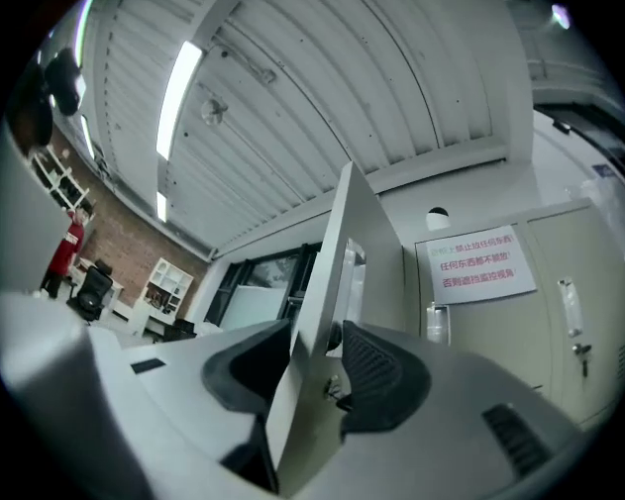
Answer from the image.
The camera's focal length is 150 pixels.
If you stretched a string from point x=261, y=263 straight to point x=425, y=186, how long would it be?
2.59 m

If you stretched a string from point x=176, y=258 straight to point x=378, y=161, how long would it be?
5.02 m

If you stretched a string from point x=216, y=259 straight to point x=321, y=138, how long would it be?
4.19 m

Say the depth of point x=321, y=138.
1.09 m

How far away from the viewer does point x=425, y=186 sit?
0.92 m

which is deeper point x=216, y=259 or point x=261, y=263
point x=216, y=259

